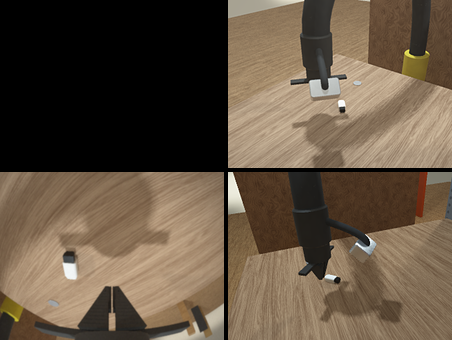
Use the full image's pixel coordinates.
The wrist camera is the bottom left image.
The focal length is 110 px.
The left/right displacement of the coin relative to the tool tip is 12.8 cm to the left.
From the hand's current position, the plug is to the left.
The approach depth from the fingertips to the plug is about 3.2 cm.
Moving straight along its axis, the tool tip reaches the level of the coin after 3.8 cm.
